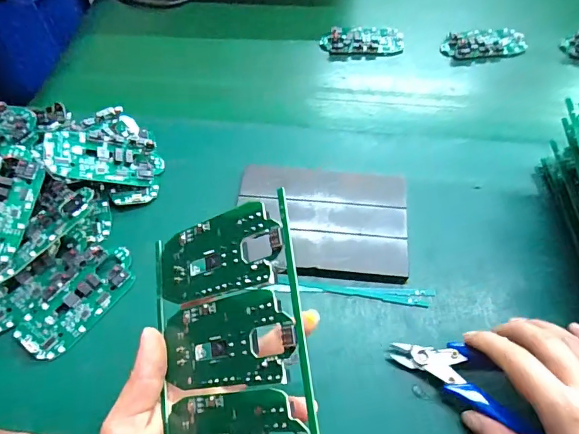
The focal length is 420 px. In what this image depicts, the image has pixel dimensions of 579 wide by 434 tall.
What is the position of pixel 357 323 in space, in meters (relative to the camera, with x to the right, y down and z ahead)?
(0.053, 0.083, 0.330)

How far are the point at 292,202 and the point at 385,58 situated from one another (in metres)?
0.239

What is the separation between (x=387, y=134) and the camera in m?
0.426

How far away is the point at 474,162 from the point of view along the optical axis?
0.397m

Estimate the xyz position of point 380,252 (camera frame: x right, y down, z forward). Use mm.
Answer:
(75, 29, 351)

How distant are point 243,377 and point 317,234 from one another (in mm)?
164

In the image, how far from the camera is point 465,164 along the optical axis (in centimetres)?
39.7

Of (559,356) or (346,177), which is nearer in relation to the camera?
(559,356)

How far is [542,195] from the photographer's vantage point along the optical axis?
0.380m

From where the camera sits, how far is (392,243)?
353 millimetres

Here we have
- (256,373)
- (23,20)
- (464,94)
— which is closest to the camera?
(256,373)

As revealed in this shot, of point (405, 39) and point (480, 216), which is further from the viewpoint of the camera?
point (405, 39)

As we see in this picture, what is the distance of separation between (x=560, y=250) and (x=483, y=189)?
78 millimetres

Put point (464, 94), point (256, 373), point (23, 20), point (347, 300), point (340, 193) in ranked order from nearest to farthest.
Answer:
point (256, 373) → point (347, 300) → point (340, 193) → point (464, 94) → point (23, 20)

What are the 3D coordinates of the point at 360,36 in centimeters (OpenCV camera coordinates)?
(8.5, -21.4, 50.1)

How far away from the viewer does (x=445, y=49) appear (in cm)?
49.7

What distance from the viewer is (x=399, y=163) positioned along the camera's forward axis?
39.8cm

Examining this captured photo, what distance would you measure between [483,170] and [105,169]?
1.117ft

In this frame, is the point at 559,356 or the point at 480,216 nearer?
the point at 559,356

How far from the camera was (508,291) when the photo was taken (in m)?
0.341

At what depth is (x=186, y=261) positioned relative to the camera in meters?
0.257

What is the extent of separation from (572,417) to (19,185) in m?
0.408

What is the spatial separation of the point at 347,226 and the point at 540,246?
162 millimetres
